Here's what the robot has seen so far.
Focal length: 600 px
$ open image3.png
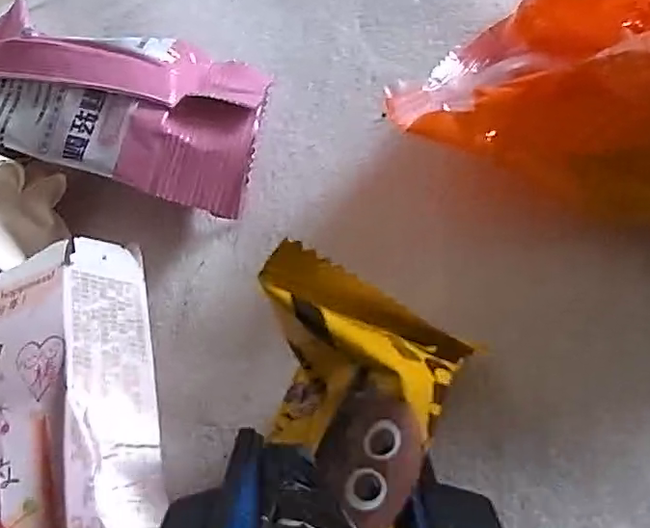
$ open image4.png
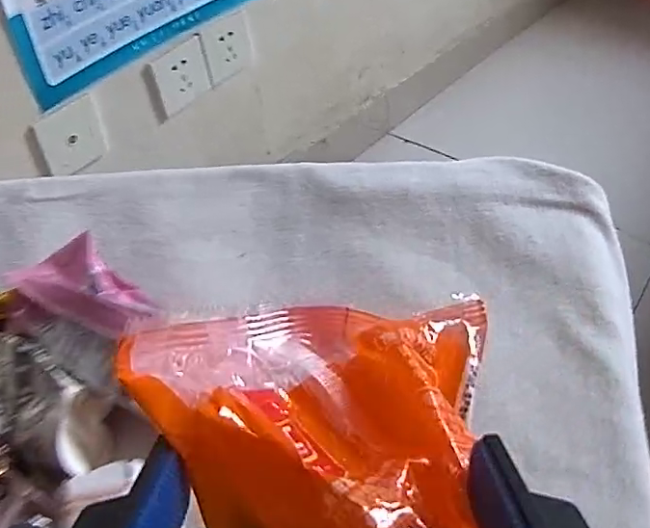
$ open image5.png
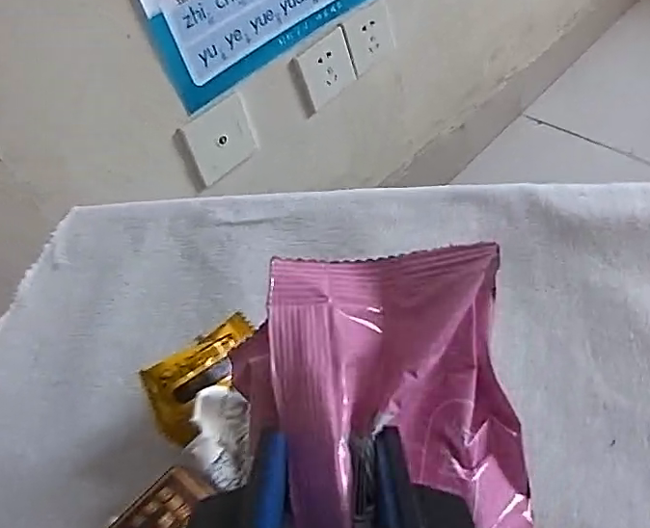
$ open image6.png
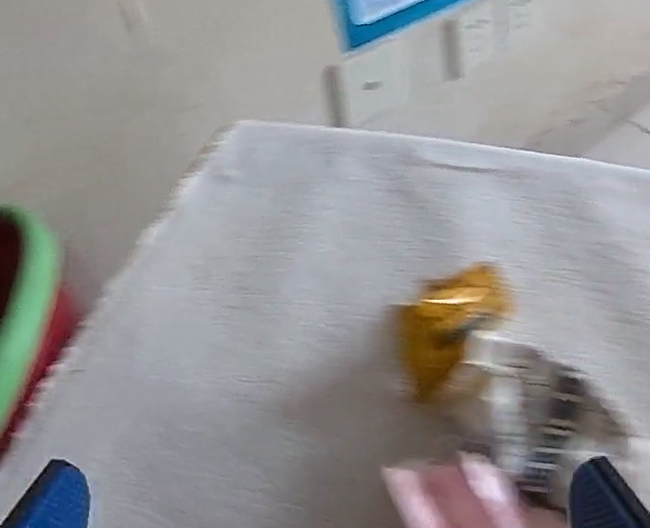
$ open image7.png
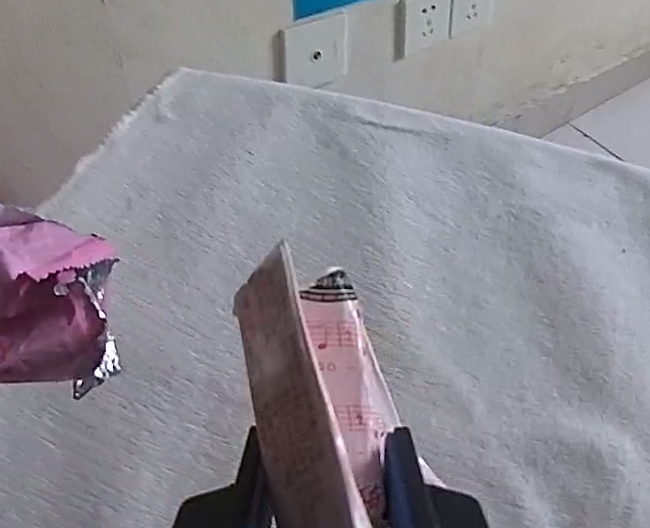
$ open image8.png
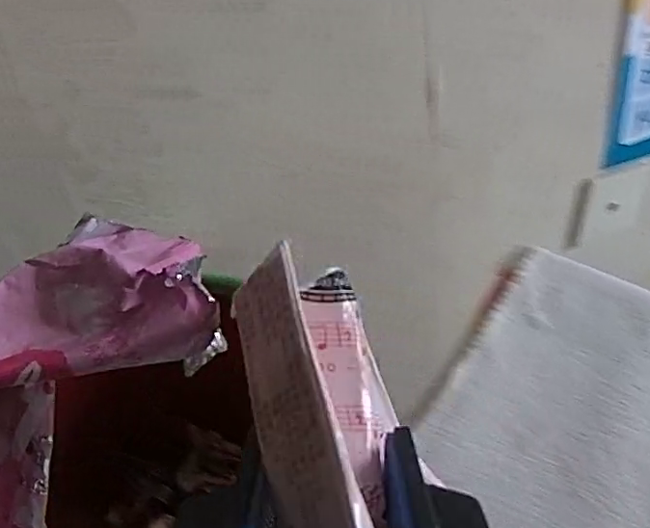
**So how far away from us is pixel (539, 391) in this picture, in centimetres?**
30.9 cm

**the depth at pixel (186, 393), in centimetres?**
43.6 cm

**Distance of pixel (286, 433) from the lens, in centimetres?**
10.0 cm

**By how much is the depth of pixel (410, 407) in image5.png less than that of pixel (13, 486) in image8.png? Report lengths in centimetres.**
3.5 cm

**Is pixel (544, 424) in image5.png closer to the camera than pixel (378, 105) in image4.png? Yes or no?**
Yes

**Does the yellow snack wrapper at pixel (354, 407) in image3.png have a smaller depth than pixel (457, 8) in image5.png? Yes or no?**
Yes

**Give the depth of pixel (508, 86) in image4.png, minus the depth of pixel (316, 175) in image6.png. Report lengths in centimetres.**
93.6 cm

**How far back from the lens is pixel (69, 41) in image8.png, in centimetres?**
29.3 cm

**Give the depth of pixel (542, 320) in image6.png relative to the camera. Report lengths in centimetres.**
28.2 cm

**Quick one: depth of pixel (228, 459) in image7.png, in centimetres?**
23.8 cm

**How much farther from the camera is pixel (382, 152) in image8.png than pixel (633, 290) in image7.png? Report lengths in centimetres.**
13.9 cm

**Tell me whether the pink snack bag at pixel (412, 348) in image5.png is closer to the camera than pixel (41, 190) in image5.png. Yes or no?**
Yes

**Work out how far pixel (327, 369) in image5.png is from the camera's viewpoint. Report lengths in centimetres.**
11.8 cm

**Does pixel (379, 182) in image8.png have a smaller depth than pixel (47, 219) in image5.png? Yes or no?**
Yes

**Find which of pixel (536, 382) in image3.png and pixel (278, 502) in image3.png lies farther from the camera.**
Pixel (536, 382) in image3.png

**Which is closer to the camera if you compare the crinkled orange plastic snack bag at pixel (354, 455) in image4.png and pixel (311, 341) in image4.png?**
The crinkled orange plastic snack bag at pixel (354, 455) in image4.png

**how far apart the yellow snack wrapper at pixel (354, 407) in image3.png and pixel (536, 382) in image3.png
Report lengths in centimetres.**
5.0 cm

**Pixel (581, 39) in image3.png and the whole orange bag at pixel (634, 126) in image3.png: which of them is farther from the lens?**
Pixel (581, 39) in image3.png

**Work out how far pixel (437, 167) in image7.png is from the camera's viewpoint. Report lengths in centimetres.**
35.3 cm

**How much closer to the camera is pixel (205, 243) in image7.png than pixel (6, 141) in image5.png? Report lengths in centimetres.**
17.8 cm

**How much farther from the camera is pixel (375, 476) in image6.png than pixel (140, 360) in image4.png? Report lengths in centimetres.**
11.8 cm

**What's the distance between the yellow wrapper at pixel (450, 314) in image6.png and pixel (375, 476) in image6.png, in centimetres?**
7.8 cm

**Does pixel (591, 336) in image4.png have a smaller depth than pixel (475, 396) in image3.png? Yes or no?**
No

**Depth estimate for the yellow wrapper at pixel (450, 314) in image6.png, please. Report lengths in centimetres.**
25.2 cm

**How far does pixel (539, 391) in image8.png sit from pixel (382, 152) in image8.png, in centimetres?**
20.9 cm

